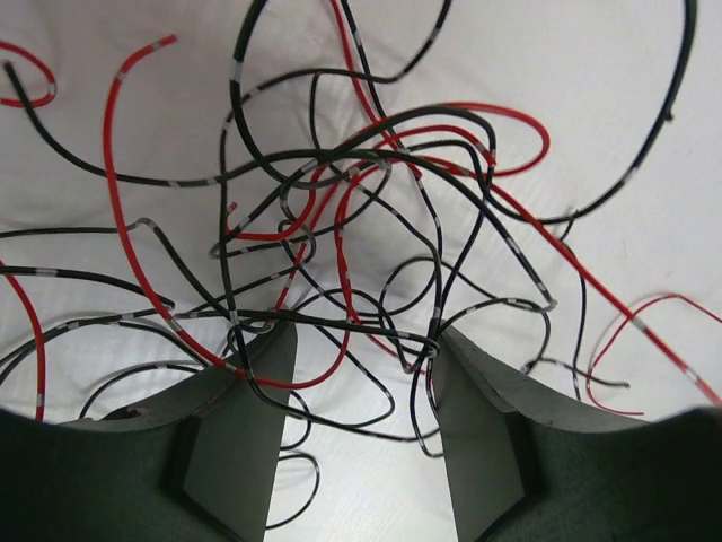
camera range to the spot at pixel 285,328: 138 millimeters
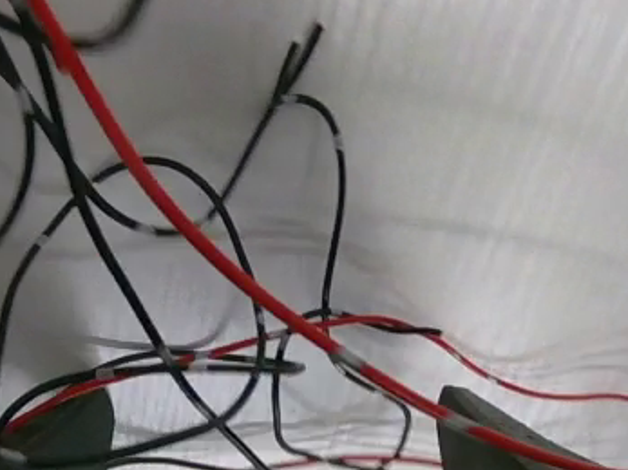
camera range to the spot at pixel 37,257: 125 millimeters
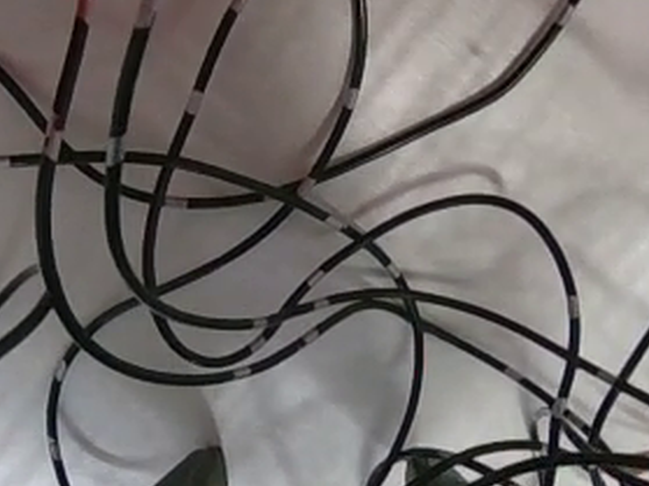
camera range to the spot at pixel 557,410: 153 millimeters
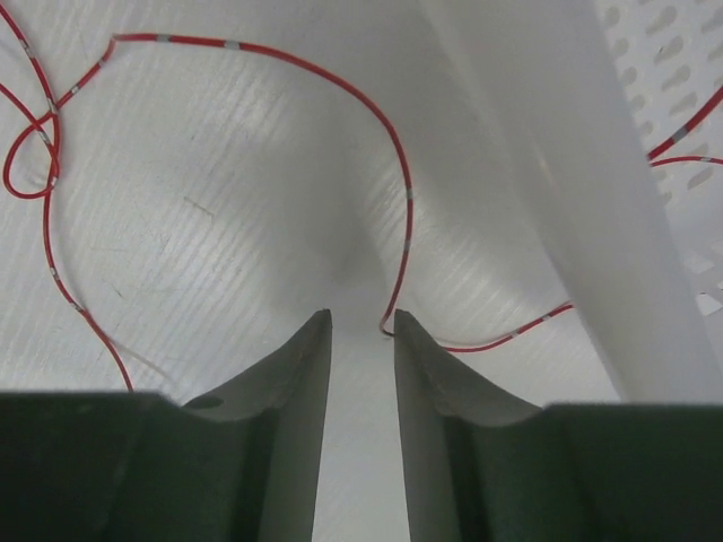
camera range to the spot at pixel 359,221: 155 millimeters
